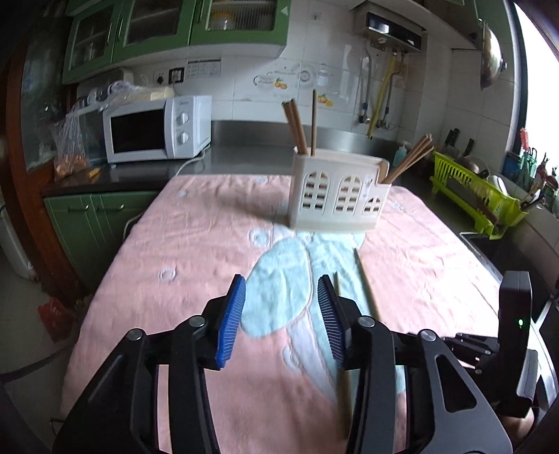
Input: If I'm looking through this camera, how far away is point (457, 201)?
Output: Approximately 647 mm
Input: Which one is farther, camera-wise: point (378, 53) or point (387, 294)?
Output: Point (378, 53)
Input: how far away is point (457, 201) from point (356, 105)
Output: Approximately 740 mm
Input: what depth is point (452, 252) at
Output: Approximately 386 mm
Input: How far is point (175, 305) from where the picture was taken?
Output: Approximately 236 mm
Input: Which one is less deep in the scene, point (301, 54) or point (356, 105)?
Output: Point (301, 54)
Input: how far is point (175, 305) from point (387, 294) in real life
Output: Approximately 299 mm
